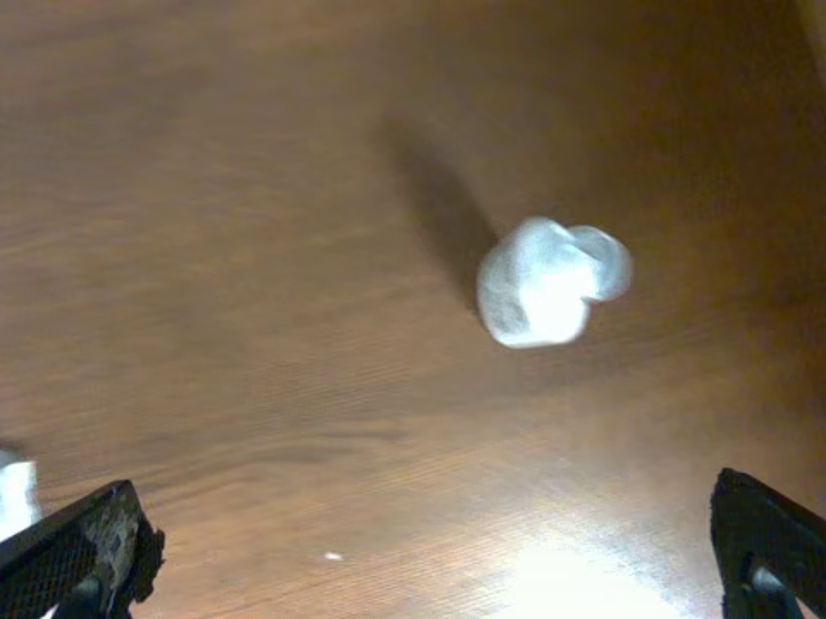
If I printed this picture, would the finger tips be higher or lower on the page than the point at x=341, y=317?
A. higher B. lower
B.
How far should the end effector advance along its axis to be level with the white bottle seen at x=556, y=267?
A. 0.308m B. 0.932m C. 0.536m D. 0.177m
D.
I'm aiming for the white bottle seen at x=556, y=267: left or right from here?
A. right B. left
A.
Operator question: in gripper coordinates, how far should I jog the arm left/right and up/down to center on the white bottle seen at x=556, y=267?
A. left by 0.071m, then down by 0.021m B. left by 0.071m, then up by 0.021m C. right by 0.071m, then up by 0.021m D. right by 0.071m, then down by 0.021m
D.
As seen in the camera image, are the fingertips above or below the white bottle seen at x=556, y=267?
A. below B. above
A.
